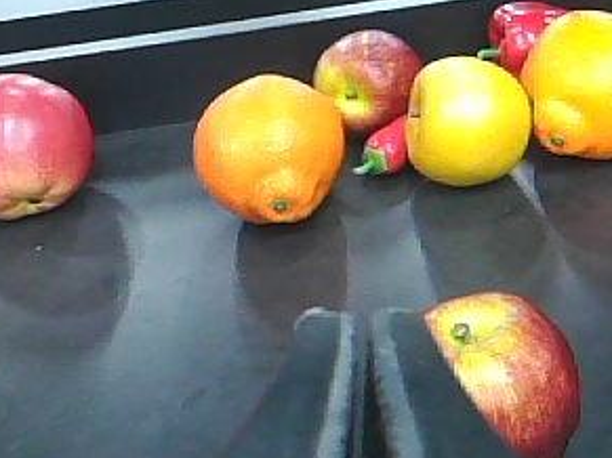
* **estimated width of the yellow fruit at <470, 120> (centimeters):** 7.7
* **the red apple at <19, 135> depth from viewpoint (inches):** 26.8
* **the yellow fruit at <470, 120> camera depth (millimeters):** 635
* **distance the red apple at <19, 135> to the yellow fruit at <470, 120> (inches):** 11.6
